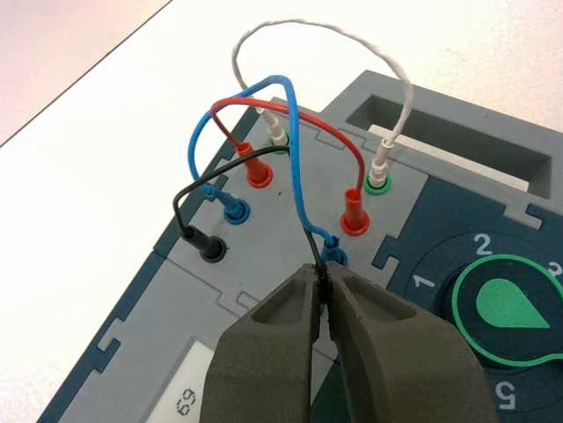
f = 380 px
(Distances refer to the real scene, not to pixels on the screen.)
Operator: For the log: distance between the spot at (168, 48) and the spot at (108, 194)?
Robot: 159 mm.
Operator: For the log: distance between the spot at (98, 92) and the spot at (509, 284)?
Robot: 384 mm.
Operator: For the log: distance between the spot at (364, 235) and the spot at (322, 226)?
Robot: 21 mm.
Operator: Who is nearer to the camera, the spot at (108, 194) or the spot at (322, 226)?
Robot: The spot at (322, 226).
